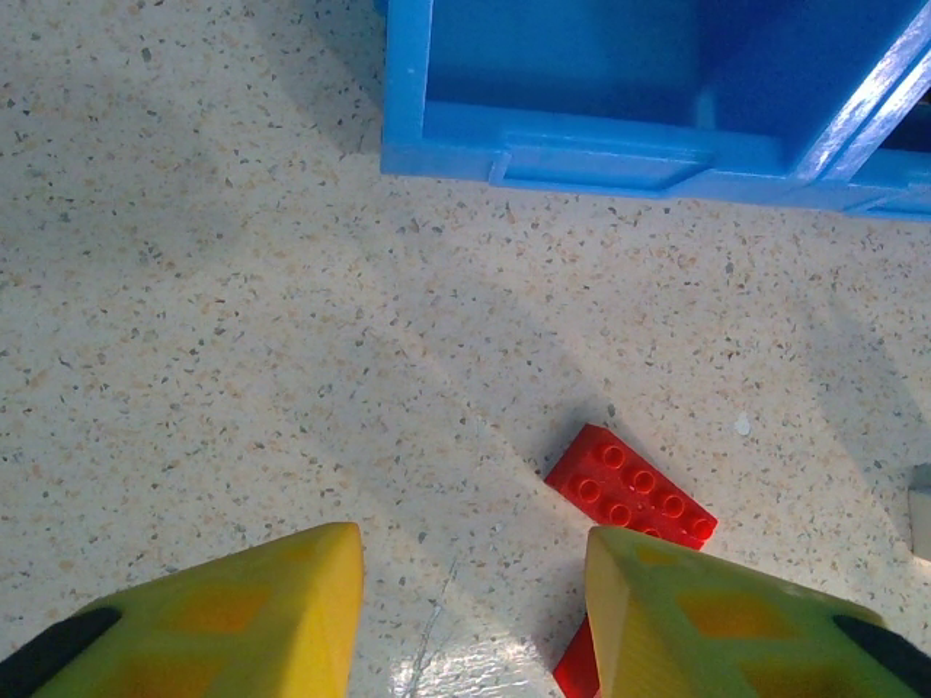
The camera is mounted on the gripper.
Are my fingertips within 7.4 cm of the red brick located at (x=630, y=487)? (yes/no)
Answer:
no
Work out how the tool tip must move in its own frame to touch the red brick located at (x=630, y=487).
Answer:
right by 6.2 cm / down by 7.7 cm / forward by 10.6 cm
